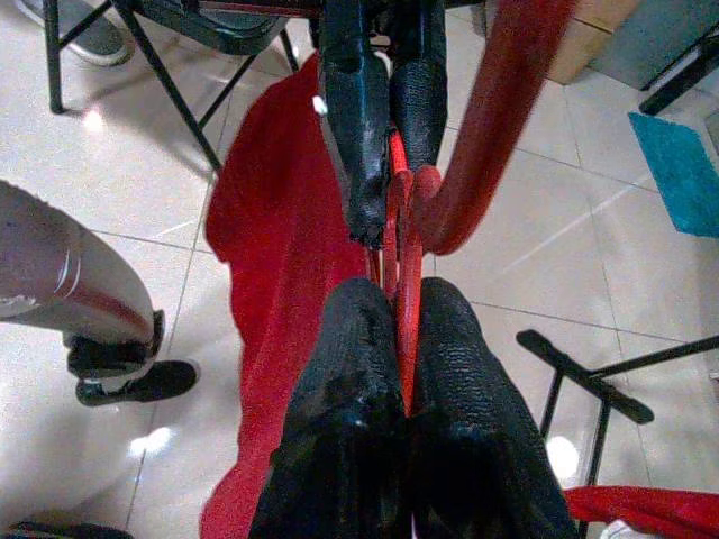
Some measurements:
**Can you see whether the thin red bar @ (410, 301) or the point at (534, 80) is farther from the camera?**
thin red bar @ (410, 301)

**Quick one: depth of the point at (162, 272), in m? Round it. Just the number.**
0.86

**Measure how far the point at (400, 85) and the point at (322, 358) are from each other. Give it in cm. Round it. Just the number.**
7

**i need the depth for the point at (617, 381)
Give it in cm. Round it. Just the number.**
107

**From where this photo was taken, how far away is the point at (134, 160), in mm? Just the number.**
937

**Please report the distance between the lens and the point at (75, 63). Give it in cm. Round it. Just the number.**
98

